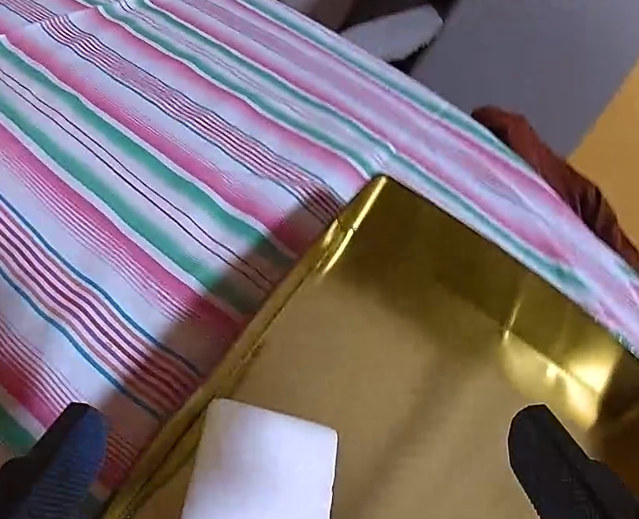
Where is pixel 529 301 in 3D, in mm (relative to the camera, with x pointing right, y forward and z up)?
(144, 309, -28)

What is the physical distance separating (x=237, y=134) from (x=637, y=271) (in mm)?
500

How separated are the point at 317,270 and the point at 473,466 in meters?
0.148

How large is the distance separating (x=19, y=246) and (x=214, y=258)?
11.1cm

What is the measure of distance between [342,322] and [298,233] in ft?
0.224

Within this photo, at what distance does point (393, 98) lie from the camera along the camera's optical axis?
49.4cm

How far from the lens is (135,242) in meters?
0.256

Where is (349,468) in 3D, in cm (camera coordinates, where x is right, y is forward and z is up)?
(1.5, 22.0, -10.1)

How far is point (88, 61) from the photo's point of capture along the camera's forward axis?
34.7 cm

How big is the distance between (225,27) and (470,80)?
0.640 meters

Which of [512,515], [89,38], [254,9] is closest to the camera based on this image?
[512,515]

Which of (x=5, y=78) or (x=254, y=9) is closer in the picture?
(x=5, y=78)

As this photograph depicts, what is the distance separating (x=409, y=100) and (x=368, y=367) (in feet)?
1.135

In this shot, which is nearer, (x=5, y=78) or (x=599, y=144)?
(x=5, y=78)

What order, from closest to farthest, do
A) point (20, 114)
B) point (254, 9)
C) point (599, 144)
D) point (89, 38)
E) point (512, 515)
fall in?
point (512, 515)
point (20, 114)
point (89, 38)
point (254, 9)
point (599, 144)

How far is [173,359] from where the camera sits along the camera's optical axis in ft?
0.727

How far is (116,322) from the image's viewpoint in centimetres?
22.0

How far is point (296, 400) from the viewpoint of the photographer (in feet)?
0.765

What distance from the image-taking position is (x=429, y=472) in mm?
235

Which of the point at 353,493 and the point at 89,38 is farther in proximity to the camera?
the point at 89,38

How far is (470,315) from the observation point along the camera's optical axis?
32.5 centimetres

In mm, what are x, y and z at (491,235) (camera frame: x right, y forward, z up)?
(149, 400, 21)

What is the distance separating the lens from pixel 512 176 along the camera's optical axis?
0.478 meters
